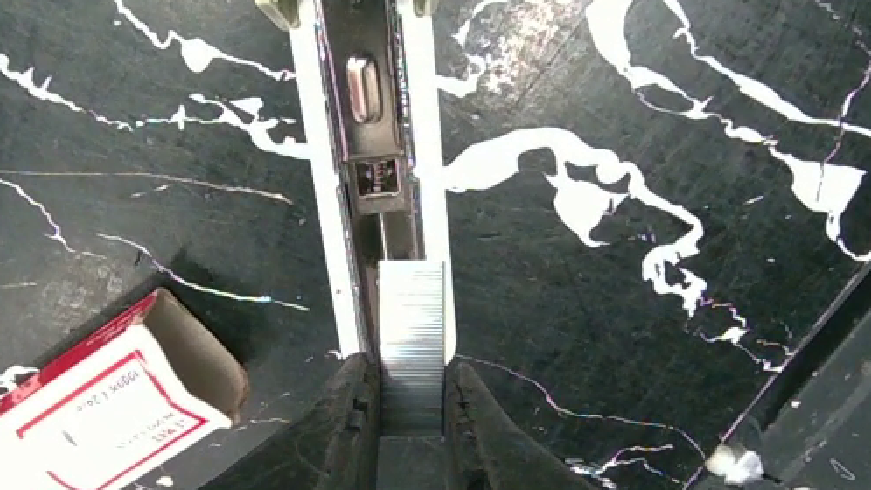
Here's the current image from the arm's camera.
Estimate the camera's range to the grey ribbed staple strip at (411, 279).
Close to 14.3 centimeters.

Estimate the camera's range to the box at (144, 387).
Close to 17.6 centimeters.

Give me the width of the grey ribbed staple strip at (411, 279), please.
Somewhere near 1.2 centimeters.

